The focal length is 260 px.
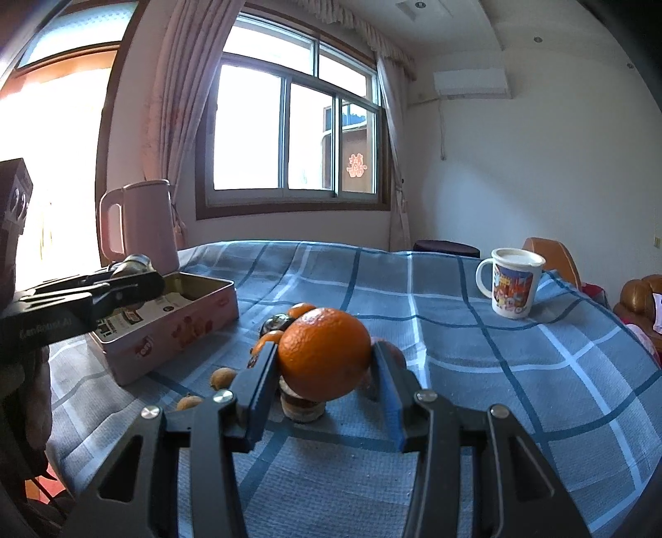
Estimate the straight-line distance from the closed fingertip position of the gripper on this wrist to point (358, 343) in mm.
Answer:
30

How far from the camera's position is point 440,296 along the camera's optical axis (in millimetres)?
408

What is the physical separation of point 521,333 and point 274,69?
189.8 cm

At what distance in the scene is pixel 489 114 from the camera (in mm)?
1631

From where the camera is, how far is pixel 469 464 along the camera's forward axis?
11.2 centimetres

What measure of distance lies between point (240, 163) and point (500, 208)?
2.226 metres

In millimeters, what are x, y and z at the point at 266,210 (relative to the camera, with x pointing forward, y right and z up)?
(1478, -347, 443)

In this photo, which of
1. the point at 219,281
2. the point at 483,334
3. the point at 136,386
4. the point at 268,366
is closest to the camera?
the point at 268,366

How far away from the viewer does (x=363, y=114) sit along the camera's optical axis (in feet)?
6.670

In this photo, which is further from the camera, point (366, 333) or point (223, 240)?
point (223, 240)

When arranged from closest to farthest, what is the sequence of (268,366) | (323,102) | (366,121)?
(268,366)
(323,102)
(366,121)

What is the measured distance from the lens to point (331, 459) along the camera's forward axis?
0.134 m

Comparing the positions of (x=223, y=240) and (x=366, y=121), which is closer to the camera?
(x=223, y=240)

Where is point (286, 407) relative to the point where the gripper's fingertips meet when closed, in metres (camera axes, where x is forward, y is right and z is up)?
(0.036, -0.027, -0.052)

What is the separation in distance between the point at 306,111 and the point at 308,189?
637mm

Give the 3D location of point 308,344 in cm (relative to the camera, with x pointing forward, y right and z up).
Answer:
(10.3, -0.6, -2.5)

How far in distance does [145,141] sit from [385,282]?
1.215m

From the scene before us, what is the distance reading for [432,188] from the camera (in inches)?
92.15

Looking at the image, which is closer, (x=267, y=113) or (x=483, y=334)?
(x=483, y=334)

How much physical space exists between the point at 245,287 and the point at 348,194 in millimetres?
1834

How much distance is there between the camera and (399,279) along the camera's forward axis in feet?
1.470

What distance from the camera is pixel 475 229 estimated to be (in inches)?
83.58

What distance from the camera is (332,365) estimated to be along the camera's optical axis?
10.0cm

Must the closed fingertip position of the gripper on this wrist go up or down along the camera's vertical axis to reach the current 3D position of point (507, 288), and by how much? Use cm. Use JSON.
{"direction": "up", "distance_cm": 2.9}

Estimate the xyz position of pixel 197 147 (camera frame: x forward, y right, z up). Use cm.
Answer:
(106.3, -65.9, 71.0)

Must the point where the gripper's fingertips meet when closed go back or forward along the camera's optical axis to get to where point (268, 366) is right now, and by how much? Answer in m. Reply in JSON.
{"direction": "back", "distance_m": 0.036}

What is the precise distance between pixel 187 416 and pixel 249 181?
1.612 m
